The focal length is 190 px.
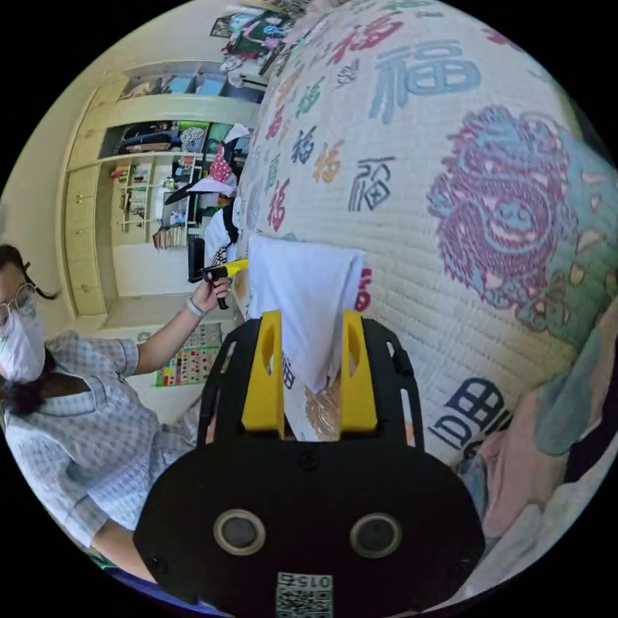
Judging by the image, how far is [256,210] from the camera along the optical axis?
17.40 inches

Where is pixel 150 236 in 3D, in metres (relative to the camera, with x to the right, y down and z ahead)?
(-2.113, -0.979, 1.864)

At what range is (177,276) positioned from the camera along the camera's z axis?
7.640ft

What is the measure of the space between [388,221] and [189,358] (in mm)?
1854

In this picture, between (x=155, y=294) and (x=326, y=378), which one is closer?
(x=326, y=378)

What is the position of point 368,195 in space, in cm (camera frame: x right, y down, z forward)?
(5.2, -10.0, 14.3)

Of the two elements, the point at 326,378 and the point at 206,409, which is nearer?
the point at 206,409

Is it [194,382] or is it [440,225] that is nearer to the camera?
[440,225]

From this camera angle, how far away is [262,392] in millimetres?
69

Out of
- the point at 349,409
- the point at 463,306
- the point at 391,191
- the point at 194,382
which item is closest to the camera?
the point at 349,409

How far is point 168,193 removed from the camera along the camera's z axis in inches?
65.73

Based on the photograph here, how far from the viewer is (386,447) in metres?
0.044

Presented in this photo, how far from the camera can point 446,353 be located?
0.096m

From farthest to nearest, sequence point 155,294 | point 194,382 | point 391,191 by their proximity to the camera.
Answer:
point 155,294 → point 194,382 → point 391,191

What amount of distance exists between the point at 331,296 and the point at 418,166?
132 mm

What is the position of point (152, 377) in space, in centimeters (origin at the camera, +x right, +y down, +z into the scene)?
(-130.1, 55.9, 117.1)

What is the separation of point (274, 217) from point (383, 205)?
9.85 inches

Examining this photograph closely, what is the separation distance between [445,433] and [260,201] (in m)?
0.532

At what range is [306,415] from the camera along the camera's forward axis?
25.3 cm

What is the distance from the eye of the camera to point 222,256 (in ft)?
2.312

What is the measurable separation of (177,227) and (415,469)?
8.010 feet

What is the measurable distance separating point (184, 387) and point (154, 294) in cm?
189.1

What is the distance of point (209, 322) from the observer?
79.95 inches
